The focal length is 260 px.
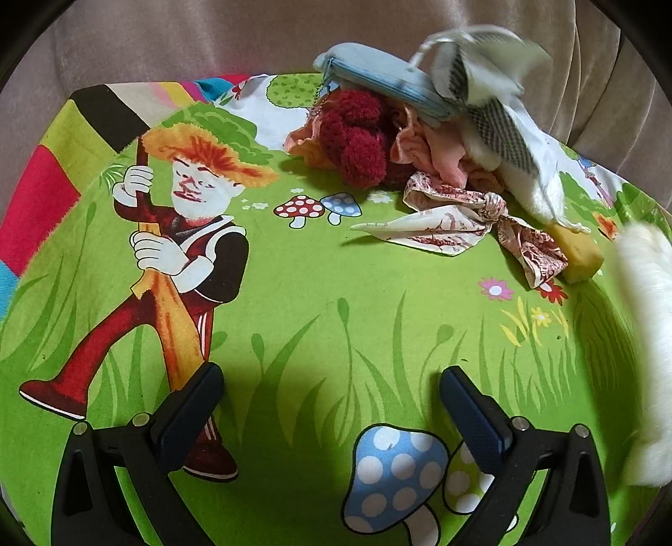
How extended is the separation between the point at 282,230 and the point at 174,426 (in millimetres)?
140

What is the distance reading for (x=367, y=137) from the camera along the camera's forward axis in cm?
15.7

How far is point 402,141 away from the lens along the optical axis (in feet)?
0.532

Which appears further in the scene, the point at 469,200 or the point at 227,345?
the point at 469,200

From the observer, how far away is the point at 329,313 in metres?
0.135

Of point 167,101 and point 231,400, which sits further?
point 167,101

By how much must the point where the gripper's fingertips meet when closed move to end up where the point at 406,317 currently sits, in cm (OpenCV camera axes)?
(4.0, -2.0, 0.3)

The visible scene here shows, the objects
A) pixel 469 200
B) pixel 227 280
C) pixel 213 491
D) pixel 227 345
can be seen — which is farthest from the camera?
pixel 469 200

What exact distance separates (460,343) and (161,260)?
18.0 centimetres

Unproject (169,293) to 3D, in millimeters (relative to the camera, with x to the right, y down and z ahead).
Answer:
(-94, 2, 129)

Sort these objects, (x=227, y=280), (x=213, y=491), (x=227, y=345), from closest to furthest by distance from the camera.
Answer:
(x=213, y=491)
(x=227, y=345)
(x=227, y=280)

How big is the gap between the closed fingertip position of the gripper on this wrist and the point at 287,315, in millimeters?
31

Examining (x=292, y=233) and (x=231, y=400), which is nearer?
(x=231, y=400)

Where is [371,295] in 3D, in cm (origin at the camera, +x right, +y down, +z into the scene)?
(2.2, 0.3, 14.2)

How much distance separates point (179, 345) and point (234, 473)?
71 mm

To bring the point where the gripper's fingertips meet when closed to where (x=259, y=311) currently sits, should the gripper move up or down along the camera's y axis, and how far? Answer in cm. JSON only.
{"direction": "up", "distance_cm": 2.3}

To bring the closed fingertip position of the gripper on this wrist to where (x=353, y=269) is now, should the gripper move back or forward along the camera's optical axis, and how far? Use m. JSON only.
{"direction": "forward", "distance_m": 0.023}

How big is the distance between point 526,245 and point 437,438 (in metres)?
0.151

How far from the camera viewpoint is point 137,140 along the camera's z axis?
0.129 meters

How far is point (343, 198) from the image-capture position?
0.198 m

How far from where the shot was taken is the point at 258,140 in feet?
0.858

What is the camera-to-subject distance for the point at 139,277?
0.395ft

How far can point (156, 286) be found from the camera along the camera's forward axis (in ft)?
0.413

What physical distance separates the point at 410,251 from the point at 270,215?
0.341 feet

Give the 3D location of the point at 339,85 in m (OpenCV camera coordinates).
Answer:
(0.006, -0.158, 0.155)

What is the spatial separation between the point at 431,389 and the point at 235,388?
9.2 cm

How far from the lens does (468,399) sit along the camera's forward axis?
81 mm
